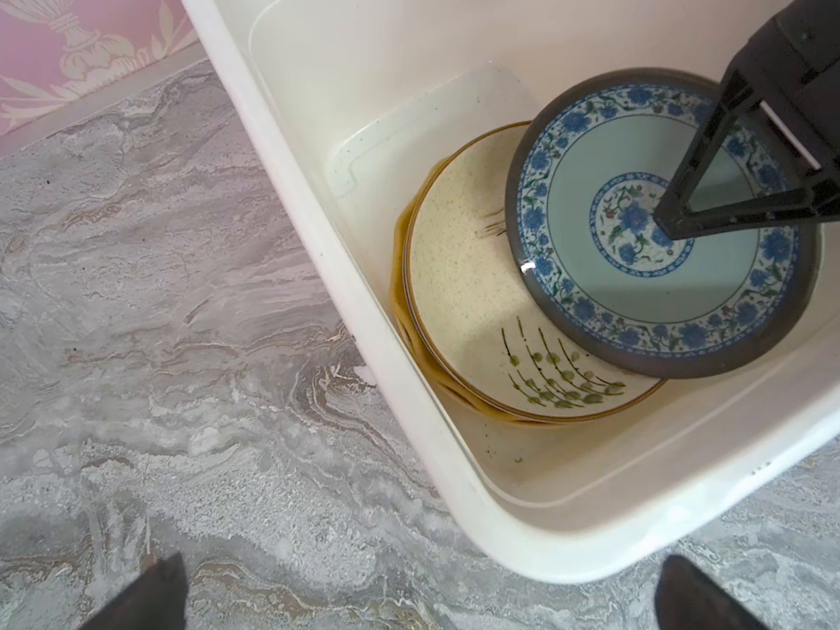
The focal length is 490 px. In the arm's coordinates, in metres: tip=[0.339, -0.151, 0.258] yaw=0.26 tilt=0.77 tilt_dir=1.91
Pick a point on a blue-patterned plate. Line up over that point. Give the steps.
Blue-patterned plate: pixel (579, 257)
Where the gripper would land: (443, 503)
Error right in the image ≈ 0.075 m
Error up in the image ≈ 0.117 m
Image right, in the arm's axes = (cos(yaw), sin(yaw)) = (cos(0.26), sin(0.26)) = (0.966, 0.257)
Image up, in the arm's axes = (-sin(yaw), cos(yaw)) = (-0.257, 0.966)
Move = error right * image right + error up * image up = 0.075 * (0.966, 0.257) + 0.117 * (-0.257, 0.966) = (0.042, 0.132) m
Target = tip + move = (0.339, -0.151) + (0.042, 0.132) = (0.381, -0.019) m
Distance to move = sqrt(0.042^2 + 0.132^2) = 0.139 m
Lined up already (within 0.02 m)? 0.139 >= 0.02, so no
